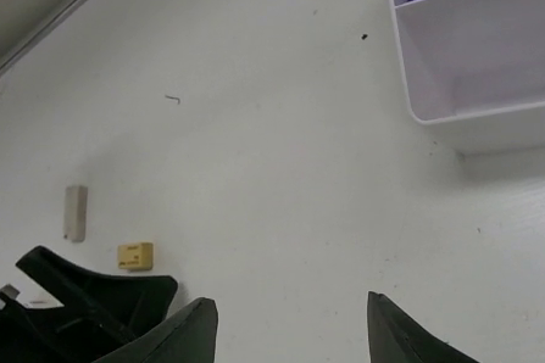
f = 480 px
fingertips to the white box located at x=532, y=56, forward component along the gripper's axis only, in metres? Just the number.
0.141

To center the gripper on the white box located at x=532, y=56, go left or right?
right

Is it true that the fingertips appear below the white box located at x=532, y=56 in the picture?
yes

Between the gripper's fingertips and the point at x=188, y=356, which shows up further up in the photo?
the gripper's fingertips

